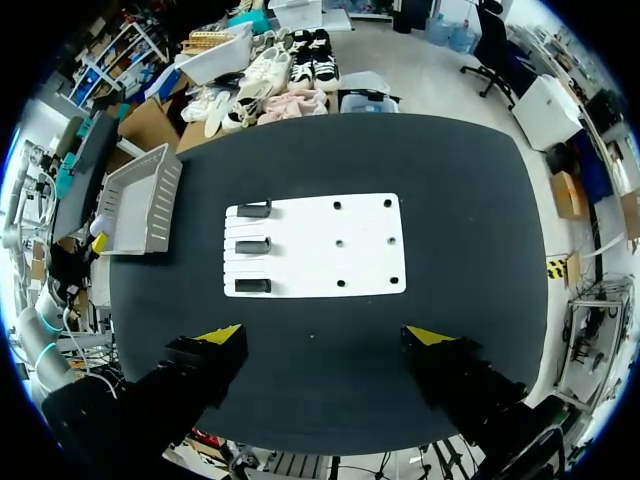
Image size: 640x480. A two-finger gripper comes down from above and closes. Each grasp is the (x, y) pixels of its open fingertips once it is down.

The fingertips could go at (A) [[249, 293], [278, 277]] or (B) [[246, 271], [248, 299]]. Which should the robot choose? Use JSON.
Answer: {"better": "B", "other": "finger_hits_object"}

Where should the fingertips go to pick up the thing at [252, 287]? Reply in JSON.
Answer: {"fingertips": [[257, 272], [258, 297]]}

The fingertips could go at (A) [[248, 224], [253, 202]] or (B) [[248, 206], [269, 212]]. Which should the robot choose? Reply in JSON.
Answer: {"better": "A", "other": "too_narrow"}

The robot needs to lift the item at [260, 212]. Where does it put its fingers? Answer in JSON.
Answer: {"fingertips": [[258, 201], [258, 224]]}

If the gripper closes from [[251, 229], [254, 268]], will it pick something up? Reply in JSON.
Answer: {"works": true}

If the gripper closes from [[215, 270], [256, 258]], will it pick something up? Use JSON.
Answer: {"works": false, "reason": "finger_hits_object"}

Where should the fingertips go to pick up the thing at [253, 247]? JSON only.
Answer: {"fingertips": [[257, 235], [258, 260]]}

